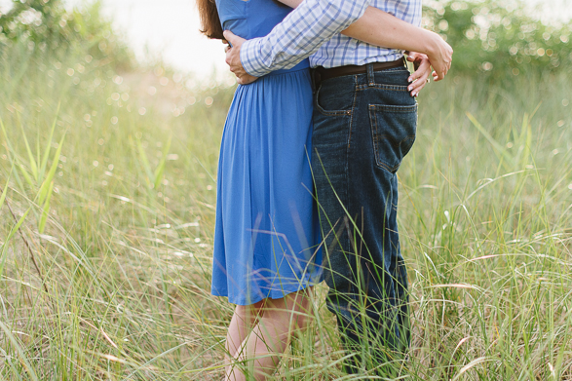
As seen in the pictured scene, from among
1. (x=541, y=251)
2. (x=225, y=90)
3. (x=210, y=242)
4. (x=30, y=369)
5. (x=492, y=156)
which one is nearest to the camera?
(x=30, y=369)

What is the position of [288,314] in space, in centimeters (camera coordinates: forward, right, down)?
(145, 1, 35)

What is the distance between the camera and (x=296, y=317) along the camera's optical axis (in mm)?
1452

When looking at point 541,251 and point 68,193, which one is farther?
point 68,193

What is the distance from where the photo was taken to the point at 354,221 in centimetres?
131

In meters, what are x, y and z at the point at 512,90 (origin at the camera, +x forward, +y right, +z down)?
(4.68, 2.11, -0.94)

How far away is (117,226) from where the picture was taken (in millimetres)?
2610

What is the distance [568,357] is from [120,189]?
2.38 m

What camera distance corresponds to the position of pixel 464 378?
131cm

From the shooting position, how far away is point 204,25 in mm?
1661

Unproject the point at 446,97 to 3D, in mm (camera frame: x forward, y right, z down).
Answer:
(4714, 1497, -862)

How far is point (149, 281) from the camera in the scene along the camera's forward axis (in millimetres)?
2210

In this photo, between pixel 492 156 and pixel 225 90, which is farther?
pixel 225 90

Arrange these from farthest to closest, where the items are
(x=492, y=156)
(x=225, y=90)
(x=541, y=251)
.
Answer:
(x=225, y=90), (x=492, y=156), (x=541, y=251)

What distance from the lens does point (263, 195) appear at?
1.40m

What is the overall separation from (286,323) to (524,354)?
651mm

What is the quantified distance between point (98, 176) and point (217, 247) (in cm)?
180

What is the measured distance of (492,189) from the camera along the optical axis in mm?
2464

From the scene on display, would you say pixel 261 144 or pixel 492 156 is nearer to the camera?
pixel 261 144

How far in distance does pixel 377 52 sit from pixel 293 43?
0.75 ft

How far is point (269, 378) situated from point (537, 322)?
0.78 meters

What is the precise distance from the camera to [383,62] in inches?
51.8

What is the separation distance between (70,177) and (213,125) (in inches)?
77.4
